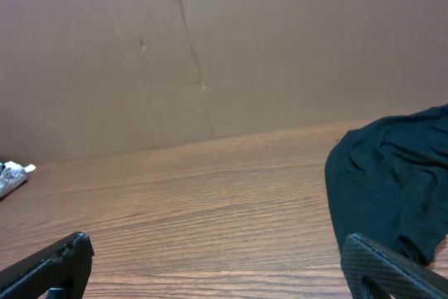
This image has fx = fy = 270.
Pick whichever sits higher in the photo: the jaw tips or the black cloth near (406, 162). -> The black cloth near (406, 162).
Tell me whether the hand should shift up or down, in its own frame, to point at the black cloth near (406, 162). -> Down.
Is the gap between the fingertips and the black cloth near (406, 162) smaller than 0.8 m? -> Yes.
